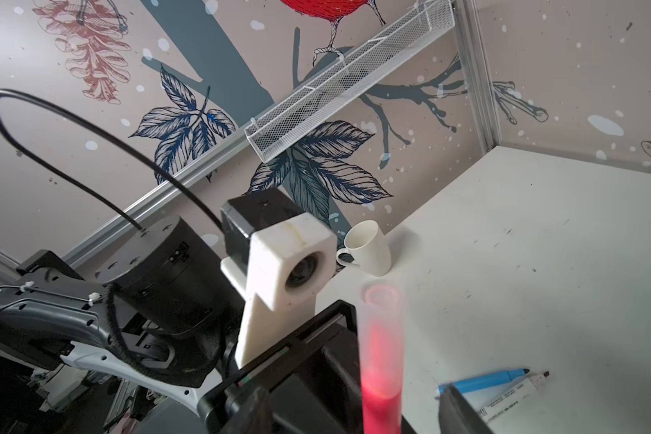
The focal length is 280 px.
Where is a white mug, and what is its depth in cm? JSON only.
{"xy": [365, 241], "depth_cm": 60.6}
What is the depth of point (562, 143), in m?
0.621
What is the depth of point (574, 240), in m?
0.455
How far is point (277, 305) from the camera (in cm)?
11.4
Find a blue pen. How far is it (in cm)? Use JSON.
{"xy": [493, 379], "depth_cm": 36.7}
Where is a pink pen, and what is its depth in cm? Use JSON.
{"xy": [379, 306], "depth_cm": 8.1}
